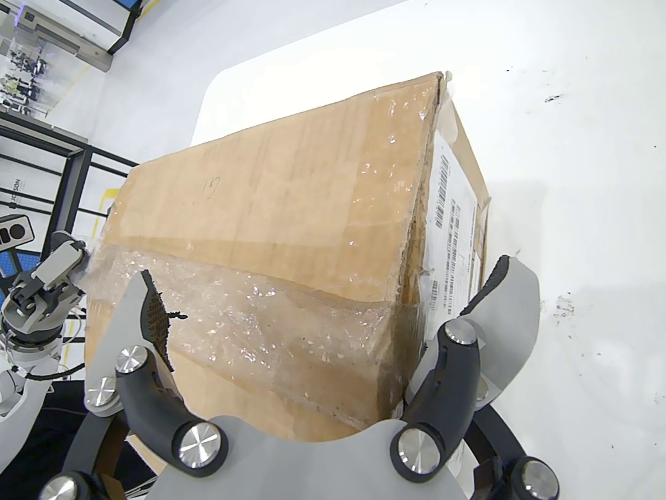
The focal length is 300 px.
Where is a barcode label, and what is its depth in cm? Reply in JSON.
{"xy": [444, 162], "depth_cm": 12.6}
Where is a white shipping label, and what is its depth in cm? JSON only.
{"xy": [444, 284], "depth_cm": 14.0}
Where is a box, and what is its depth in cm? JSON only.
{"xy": [315, 243], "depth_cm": 14.0}
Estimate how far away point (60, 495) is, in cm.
5.9
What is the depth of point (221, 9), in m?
2.08
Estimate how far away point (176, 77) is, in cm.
232.3
